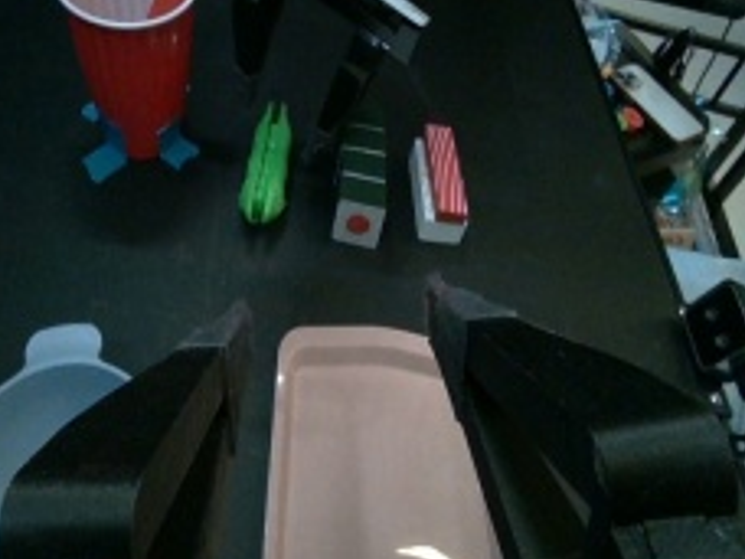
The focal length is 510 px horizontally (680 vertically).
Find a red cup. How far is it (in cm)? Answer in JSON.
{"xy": [135, 67], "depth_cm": 35.7}
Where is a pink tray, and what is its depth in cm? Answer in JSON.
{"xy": [374, 488], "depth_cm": 32.9}
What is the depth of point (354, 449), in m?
0.338
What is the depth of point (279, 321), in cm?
37.3
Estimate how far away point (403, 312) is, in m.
0.394
